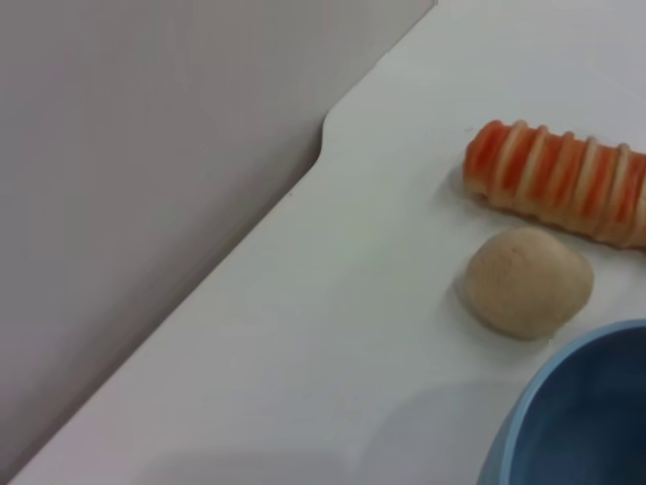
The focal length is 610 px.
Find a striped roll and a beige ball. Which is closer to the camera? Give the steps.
Striped roll: at (562, 182), depth ≈ 36.2 cm
Beige ball: at (527, 280), depth ≈ 31.2 cm
Depths: 31.2 < 36.2
Closer: beige ball
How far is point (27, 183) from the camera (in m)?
0.277
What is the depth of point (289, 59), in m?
0.403
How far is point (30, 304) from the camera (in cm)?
30.9
